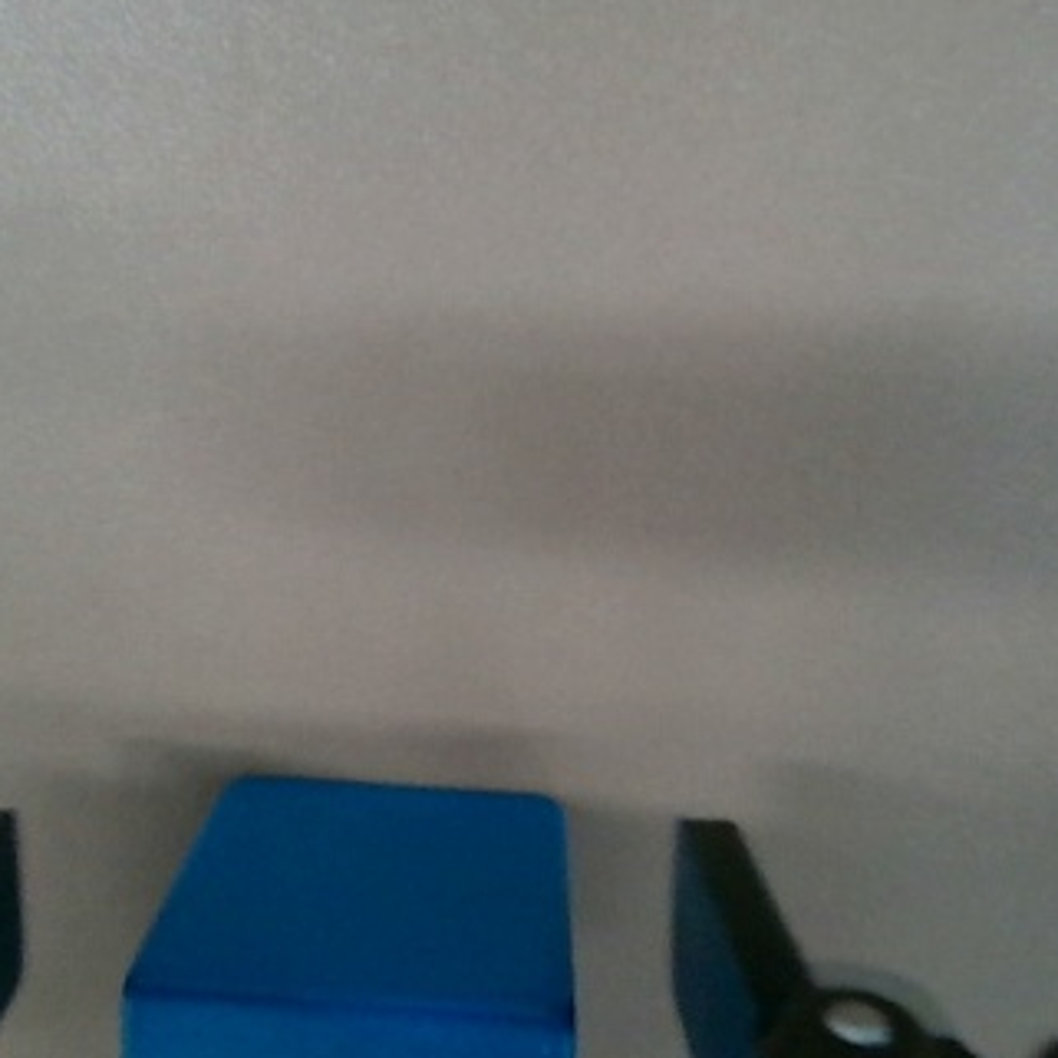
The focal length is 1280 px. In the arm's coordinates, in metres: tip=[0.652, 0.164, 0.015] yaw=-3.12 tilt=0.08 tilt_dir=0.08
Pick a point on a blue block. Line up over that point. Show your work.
Blue block: at (344, 970)
Going straight down, the gripper lands at: (359, 864)
Error right in the image ≈ 0.001 m
Error up in the image ≈ -0.003 m
Image right, in the arm's axes = (cos(yaw), sin(yaw)) = (cos(-3.12), sin(-3.12)) = (-1.000, -0.022)
Image up, in the arm's axes = (-sin(yaw), cos(yaw)) = (0.022, -1.000)
Move = error right × image right + error up × image up = 0.001 × (-1.000, -0.022) + (-0.003) × (0.022, -1.000) = (-0.001, 0.003) m
New position = tip + move = (0.652, 0.164) + (-0.001, 0.003) = (0.651, 0.167) m
Distance to move = √((-0.001)² + 0.003²) = 0.003 m
Lined up before the move (within 0.02 m)? 0.003 < 0.02, so yes
